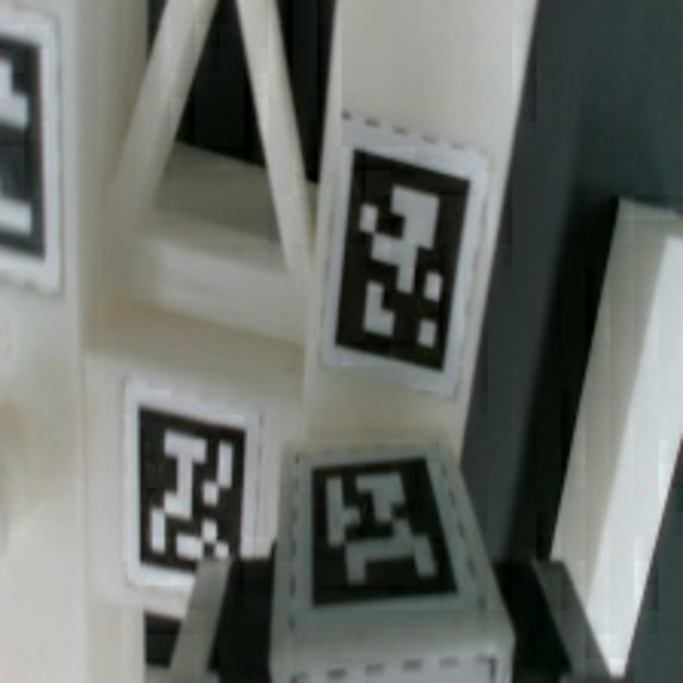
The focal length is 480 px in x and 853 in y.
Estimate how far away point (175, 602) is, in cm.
10.6
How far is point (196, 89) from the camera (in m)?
0.17
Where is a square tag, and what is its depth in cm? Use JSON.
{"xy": [407, 230], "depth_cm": 8.6}
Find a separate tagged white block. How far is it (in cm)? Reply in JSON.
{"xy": [629, 425], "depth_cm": 17.0}
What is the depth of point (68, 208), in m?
0.09
